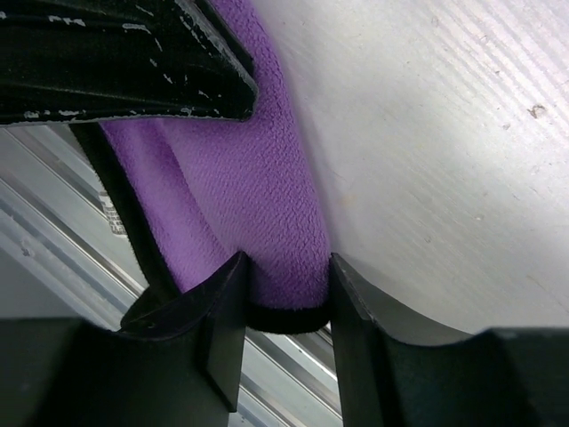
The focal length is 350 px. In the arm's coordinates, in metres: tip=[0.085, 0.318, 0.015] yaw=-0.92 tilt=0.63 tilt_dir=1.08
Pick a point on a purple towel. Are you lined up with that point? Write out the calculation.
Purple towel: pixel (222, 187)
Going straight down, the gripper lands at: (288, 261)
Gap right in the image ≈ -0.022 m
Gap up in the image ≈ 0.033 m
Image right, in the arm's axes = (cos(yaw), sin(yaw)) = (cos(-0.92), sin(-0.92)) = (0.606, -0.796)
Image up, in the arm's axes = (-sin(yaw), cos(yaw)) = (0.796, 0.606)
Move = gap right × image right + gap up × image up = -0.022 × (0.606, -0.796) + 0.033 × (0.796, 0.606) = (0.013, 0.038) m
New position = tip + move = (0.085, 0.318) + (0.013, 0.038) = (0.098, 0.356) m
Length of the move = √(0.013² + 0.038²) = 0.040 m
Lined up (within 0.02 m)? 0.040 ≥ 0.02, so no
